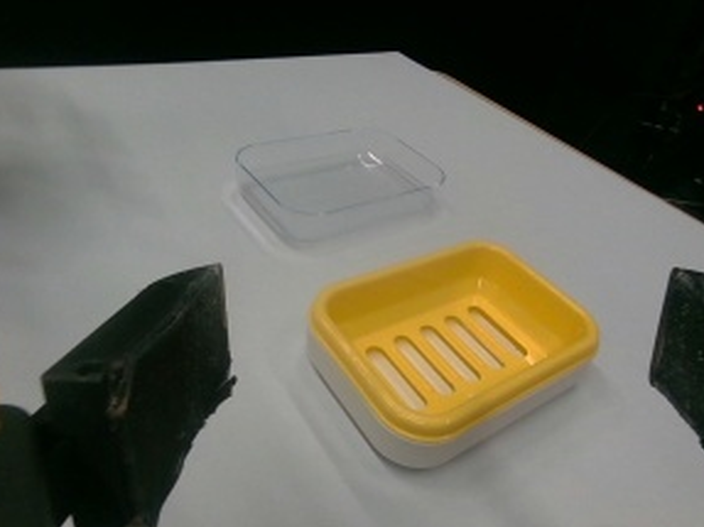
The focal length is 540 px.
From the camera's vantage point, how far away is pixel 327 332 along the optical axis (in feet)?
0.78

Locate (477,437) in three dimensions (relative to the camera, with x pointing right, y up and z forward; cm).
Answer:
(5.3, -7.4, 22.1)

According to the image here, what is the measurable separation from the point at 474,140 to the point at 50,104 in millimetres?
378

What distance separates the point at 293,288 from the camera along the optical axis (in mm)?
314

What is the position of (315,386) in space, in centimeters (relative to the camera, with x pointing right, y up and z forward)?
(-1.7, -5.9, 25.8)

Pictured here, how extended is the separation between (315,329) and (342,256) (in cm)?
10.5

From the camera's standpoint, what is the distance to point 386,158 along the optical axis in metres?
0.44

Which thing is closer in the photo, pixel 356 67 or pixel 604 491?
pixel 604 491

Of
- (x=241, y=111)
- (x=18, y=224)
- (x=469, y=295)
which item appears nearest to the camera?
(x=469, y=295)

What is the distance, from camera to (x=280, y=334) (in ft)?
0.93

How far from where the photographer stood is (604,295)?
1.128 feet

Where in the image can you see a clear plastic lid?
[342, 182]

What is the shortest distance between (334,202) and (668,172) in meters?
1.81

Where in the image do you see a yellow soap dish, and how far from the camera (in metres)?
(452,346), 0.276 metres

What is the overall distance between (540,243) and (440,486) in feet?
0.72

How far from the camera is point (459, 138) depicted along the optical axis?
52.1cm

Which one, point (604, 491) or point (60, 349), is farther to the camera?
point (60, 349)

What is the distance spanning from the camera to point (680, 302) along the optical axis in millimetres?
79

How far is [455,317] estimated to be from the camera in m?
0.29
